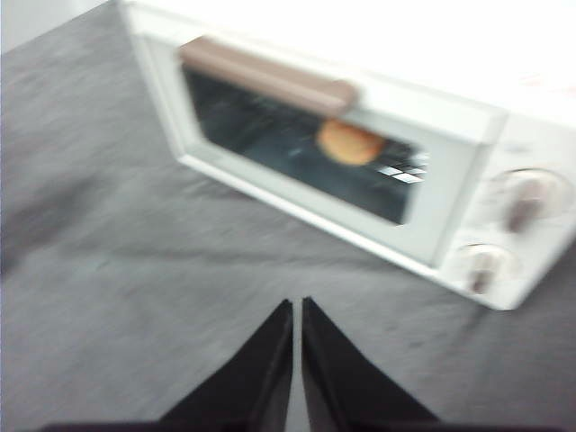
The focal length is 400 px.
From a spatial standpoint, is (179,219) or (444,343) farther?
(179,219)

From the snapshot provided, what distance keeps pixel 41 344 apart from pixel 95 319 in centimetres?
4.7

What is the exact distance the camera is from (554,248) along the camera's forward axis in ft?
0.819

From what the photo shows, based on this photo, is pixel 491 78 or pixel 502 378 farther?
pixel 502 378

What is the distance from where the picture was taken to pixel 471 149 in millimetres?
232

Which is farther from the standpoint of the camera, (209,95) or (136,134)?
(136,134)

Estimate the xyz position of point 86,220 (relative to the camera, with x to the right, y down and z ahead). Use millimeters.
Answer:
(-223, 7, 437)

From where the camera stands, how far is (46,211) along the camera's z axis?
0.448 m

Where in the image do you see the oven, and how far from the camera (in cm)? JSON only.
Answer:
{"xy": [361, 116], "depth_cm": 26.1}

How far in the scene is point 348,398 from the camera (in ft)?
0.236

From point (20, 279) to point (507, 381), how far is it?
0.442 metres

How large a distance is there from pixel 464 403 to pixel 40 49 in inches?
30.50

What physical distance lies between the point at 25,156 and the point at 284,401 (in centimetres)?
53.4

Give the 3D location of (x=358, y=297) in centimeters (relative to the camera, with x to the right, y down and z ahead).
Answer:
(5.7, 7.4, 36.4)

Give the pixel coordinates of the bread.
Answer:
(349, 142)

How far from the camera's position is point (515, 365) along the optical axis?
1.055 ft

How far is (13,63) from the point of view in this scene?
648 mm

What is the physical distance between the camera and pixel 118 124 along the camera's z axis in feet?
1.754

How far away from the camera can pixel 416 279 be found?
0.372 meters
